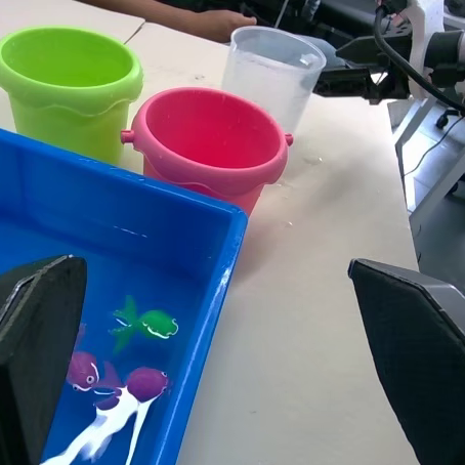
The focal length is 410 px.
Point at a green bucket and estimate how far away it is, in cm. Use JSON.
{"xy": [54, 71], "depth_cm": 34.4}
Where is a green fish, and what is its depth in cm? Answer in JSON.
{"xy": [155, 323], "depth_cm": 24.5}
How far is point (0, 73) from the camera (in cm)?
26.9
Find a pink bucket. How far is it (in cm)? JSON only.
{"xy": [209, 142], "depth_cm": 33.3}
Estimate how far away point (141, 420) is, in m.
0.207
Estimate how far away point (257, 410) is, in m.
0.242
